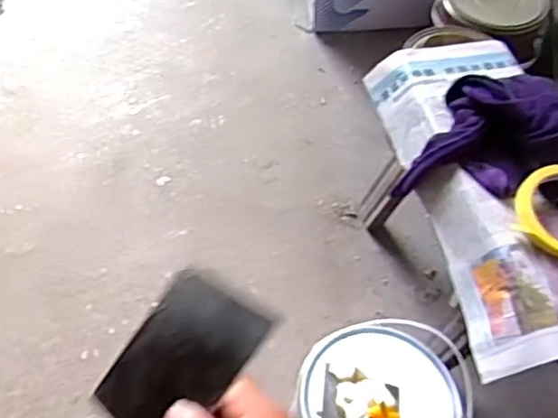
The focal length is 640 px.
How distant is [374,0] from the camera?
1.113 meters

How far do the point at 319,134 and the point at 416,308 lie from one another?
0.315 meters

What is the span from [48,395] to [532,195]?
593 millimetres

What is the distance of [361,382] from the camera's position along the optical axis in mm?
644

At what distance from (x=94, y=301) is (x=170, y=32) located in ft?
1.861

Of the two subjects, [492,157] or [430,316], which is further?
[430,316]

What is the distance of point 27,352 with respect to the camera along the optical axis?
2.662 feet

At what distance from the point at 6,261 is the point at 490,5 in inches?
31.86

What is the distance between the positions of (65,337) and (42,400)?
0.080 meters

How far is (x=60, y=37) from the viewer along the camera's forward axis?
115.5cm

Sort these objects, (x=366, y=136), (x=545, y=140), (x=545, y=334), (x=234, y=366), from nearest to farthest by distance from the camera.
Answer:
(x=234, y=366) < (x=545, y=334) < (x=545, y=140) < (x=366, y=136)

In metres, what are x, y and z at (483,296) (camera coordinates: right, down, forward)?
(0.197, 0.084, 0.657)

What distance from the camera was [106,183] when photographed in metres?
0.958

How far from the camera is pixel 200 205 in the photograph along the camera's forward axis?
950mm

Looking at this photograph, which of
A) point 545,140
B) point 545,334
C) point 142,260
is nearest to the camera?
point 545,334

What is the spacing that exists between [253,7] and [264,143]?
0.358m

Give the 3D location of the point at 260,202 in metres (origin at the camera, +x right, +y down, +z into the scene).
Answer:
(-0.029, -0.011, 0.962)

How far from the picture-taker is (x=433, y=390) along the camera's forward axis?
2.147 feet

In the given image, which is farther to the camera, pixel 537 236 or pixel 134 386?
pixel 537 236

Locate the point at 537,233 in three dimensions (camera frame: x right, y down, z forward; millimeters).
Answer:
(244, 21, 640)

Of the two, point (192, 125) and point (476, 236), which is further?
point (192, 125)

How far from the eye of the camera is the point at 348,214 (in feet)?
3.141

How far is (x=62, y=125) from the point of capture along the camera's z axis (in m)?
1.018
